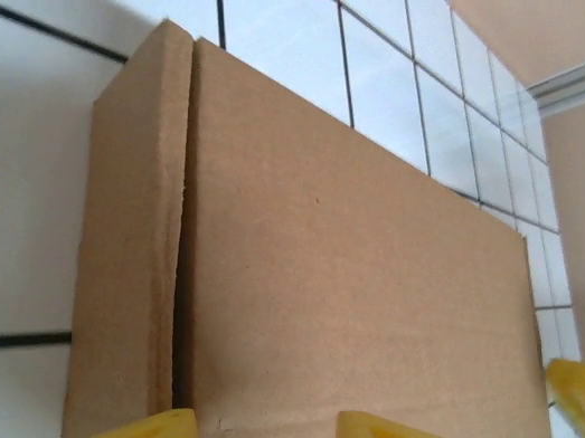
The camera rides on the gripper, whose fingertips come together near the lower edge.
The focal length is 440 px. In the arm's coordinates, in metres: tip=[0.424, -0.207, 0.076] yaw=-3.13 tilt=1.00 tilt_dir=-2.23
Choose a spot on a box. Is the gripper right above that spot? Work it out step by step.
Box: pixel (342, 284)
Where the gripper would land: (225, 427)
Error right in the image ≈ 0.048 m
Error up in the image ≈ 0.041 m
Image right, in the arm's axes = (cos(yaw), sin(yaw)) = (cos(-3.13), sin(-3.13)) = (-1.000, -0.012)
Image up, in the arm's axes = (-sin(yaw), cos(yaw)) = (0.012, -1.000)
Move = error right · image right + error up · image up = 0.048 · (-1.000, -0.012) + 0.041 · (0.012, -1.000) = (-0.048, -0.042) m
New position = tip + move = (0.424, -0.207) + (-0.048, -0.042) = (0.376, -0.249) m
Distance to move = √((-0.048)² + (-0.042)²) = 0.064 m
Lined up (within 0.02 m)? 0.064 ≥ 0.02, so no
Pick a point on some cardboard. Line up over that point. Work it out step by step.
Cardboard: pixel (121, 351)
Where the gripper would land: (225, 427)
Error right in the image ≈ -0.018 m
Error up in the image ≈ 0.017 m
Image right, in the arm's axes = (cos(yaw), sin(yaw)) = (cos(-3.13), sin(-3.13)) = (-1.000, -0.012)
Image up, in the arm's axes = (-sin(yaw), cos(yaw)) = (0.012, -1.000)
Move = error right · image right + error up · image up = -0.018 · (-1.000, -0.012) + 0.017 · (0.012, -1.000) = (0.018, -0.017) m
New position = tip + move = (0.424, -0.207) + (0.018, -0.017) = (0.442, -0.224) m
Distance to move = √(0.018² + (-0.017)²) = 0.025 m
Lined up to begin with (within 0.02 m)? 0.025 ≥ 0.02, so no
